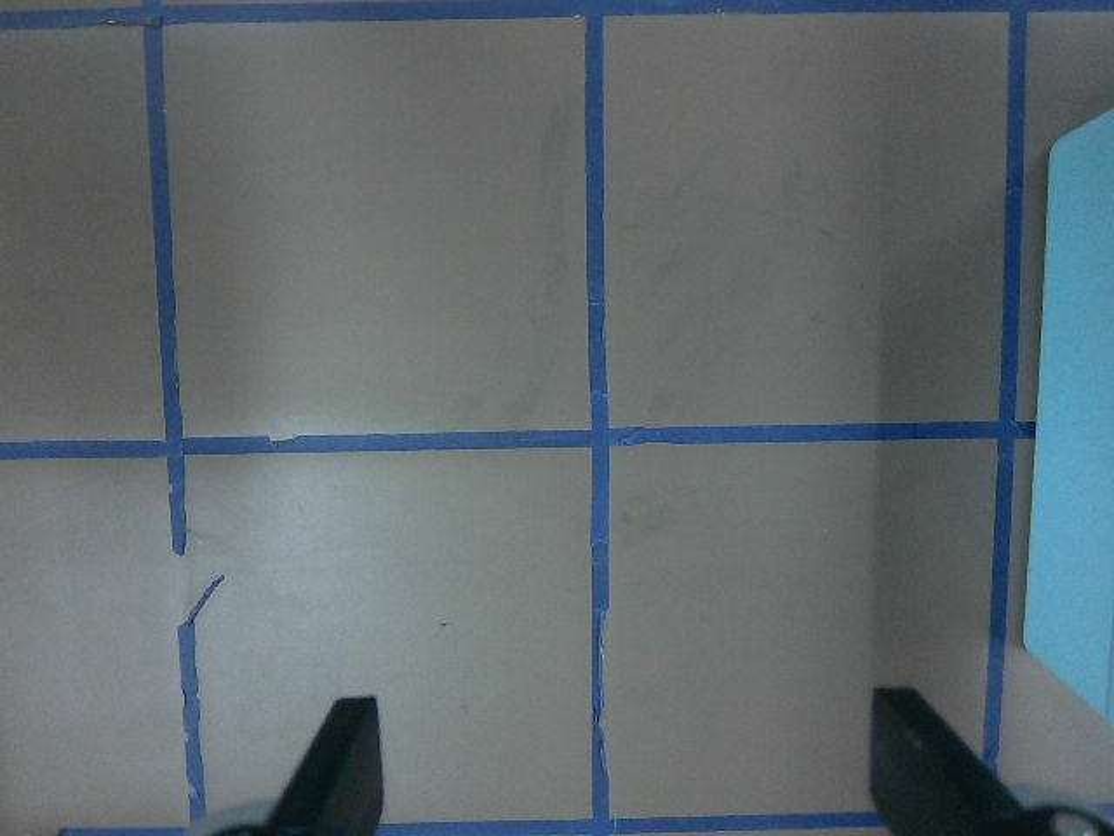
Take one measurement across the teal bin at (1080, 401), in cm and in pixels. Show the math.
Actual span ≈ 29.9 cm
Edges: (1068, 133), (1068, 687)
Span in pixels = 687 − 133 = 554 px
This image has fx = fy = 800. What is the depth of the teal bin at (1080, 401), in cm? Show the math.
Depth = focal length × actual span / span in pixels = 800 × 29.9 / 554 = 43.2 cm
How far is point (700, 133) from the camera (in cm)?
44.9
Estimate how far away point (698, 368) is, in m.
0.463
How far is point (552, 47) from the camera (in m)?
0.443
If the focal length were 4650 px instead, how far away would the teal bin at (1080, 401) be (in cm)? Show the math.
Depth = focal length × actual span / span in pixels = 4650 × 29.9 / 554 = 251.0 cm
